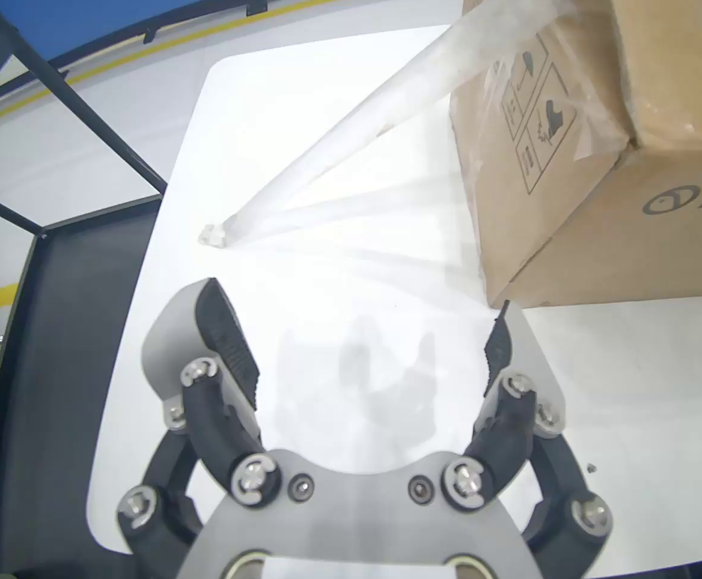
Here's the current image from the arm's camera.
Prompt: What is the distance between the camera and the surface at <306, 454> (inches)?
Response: 8.2 inches, roughly.

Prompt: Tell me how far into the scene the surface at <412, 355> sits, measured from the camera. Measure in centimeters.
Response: I'd estimate 22.3 centimeters.

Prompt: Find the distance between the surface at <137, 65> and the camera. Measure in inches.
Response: The depth is 65.8 inches.

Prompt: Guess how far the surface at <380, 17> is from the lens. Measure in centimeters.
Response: Around 146.4 centimeters.

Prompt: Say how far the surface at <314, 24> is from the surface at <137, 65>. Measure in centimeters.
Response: Estimated: 111.9 centimeters.

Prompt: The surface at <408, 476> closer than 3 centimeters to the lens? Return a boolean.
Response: false

